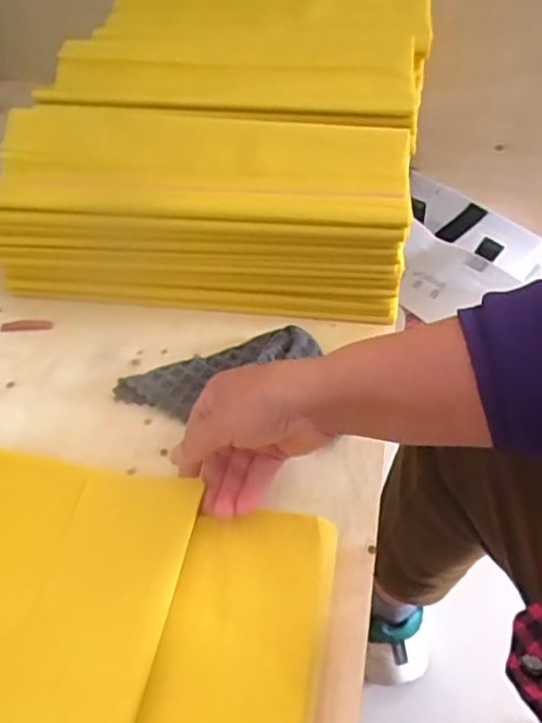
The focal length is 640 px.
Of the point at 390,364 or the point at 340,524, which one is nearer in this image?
the point at 390,364

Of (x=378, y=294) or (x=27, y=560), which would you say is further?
(x=378, y=294)

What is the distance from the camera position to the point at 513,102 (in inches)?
33.57

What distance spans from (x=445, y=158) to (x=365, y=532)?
25.37 inches

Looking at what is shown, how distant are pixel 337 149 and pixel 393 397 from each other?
283 mm

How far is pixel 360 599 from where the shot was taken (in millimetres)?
410

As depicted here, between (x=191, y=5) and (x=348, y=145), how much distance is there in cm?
31.3

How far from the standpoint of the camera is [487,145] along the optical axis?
0.896m

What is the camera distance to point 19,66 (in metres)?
1.036

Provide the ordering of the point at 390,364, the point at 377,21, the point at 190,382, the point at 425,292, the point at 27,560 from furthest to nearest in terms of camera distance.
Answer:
1. the point at 425,292
2. the point at 377,21
3. the point at 190,382
4. the point at 27,560
5. the point at 390,364

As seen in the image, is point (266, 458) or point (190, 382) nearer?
point (266, 458)

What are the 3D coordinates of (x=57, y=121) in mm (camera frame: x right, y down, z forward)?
(-199, -224, 591)

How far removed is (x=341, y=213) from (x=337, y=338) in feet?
0.382

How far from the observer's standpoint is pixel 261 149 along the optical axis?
550mm

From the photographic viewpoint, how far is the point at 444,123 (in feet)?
2.858

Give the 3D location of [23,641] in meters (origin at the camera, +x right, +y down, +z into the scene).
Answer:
(-0.147, 0.167, 0.380)

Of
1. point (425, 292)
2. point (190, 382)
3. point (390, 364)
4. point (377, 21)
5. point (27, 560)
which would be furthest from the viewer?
point (425, 292)

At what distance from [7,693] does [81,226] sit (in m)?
0.353

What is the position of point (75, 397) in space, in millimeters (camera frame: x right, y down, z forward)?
(-162, 29, 528)

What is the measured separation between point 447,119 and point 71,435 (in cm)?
66.3

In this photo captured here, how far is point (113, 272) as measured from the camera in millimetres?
575

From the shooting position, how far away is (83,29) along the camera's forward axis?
3.222 ft

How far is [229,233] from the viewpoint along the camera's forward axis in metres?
0.524
